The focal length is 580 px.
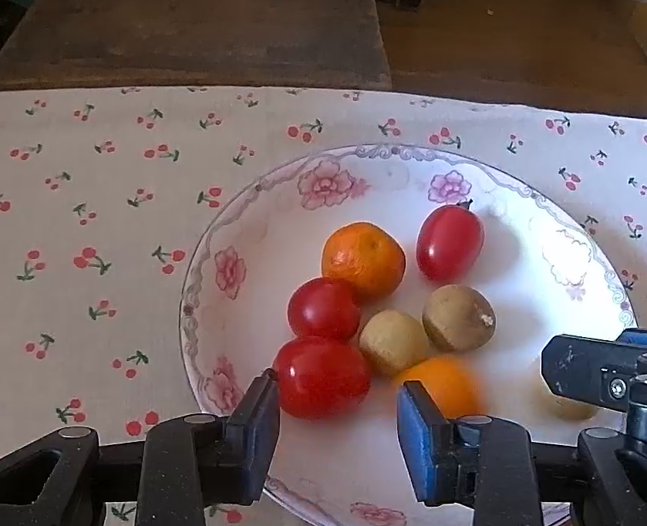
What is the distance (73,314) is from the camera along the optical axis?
0.232m

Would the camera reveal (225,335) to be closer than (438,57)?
Yes

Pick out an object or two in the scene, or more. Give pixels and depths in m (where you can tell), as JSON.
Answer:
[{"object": "white floral plate", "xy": [569, 255], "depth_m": 0.247}, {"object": "orange", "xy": [442, 382]}, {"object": "red tomato", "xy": [321, 376], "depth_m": 0.195}, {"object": "low wooden stool", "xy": [191, 29], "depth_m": 0.371}]

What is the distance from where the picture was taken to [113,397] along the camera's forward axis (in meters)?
0.211

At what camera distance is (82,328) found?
0.228 metres

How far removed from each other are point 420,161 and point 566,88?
27.27 inches

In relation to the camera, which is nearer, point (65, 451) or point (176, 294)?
point (65, 451)

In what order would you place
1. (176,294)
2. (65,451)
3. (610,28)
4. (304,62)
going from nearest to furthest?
(65,451), (176,294), (304,62), (610,28)

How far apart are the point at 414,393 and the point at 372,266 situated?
100 mm

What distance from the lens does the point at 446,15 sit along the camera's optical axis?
0.901 meters

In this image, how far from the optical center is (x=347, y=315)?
21.6 cm

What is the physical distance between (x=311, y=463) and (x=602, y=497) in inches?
5.14

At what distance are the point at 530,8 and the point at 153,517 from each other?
1.120 m

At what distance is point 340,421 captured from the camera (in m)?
0.209

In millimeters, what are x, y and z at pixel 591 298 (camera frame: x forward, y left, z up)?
(235, -118, -16)

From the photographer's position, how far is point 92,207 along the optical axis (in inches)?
10.65

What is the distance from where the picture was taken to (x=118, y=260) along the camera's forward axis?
9.95 inches

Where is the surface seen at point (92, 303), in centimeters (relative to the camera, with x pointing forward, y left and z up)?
(23.6, 10.0, -1.7)
